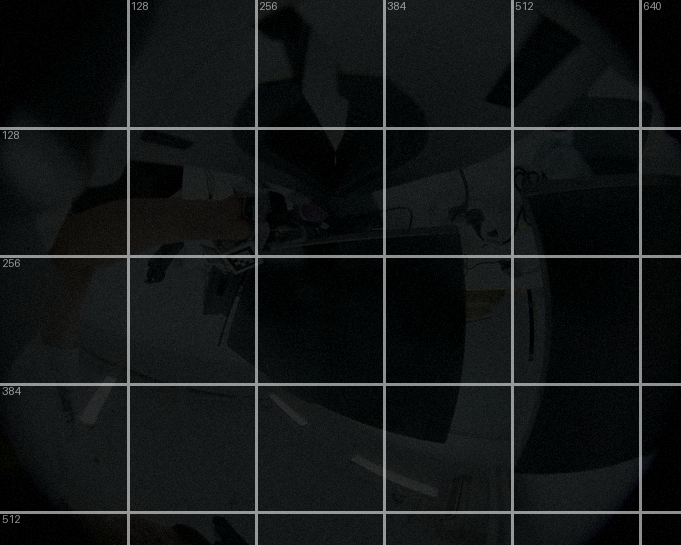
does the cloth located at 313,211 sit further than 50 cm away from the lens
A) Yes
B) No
B) No
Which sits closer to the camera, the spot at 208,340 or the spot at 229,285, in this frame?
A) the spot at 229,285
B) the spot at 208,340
A) the spot at 229,285
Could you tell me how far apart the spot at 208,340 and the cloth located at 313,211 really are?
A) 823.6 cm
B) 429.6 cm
B) 429.6 cm
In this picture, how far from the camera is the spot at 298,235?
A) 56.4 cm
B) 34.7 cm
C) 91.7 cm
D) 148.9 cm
B) 34.7 cm
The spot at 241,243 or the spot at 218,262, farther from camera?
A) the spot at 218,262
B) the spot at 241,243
A) the spot at 218,262
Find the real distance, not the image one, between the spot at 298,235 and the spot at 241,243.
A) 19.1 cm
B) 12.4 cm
B) 12.4 cm
